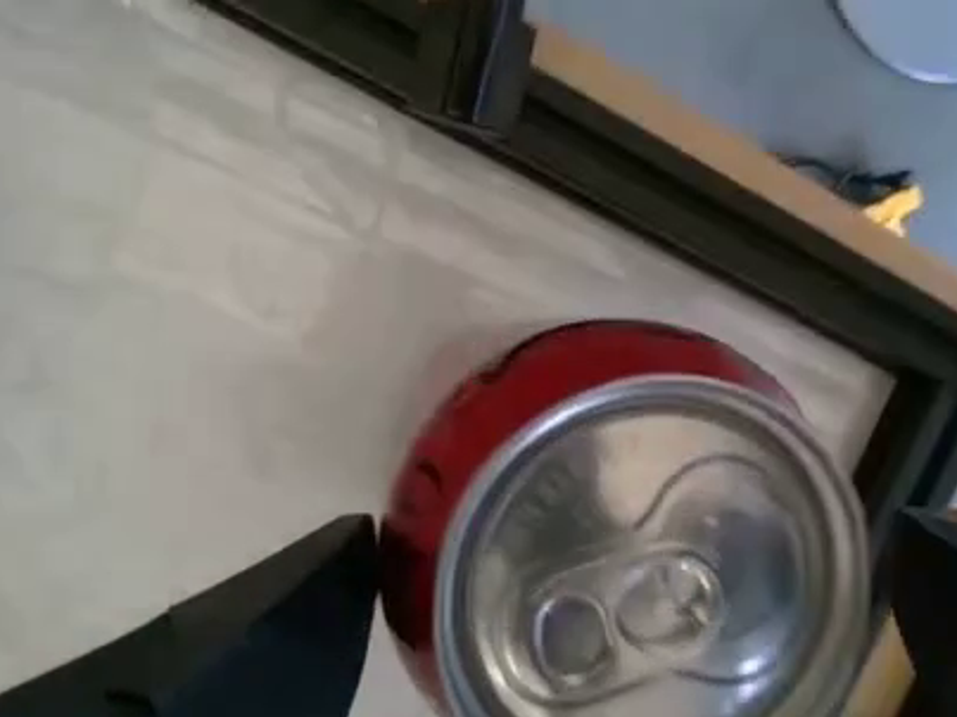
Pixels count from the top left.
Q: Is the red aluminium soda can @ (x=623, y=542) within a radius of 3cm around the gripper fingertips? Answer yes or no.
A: Yes.
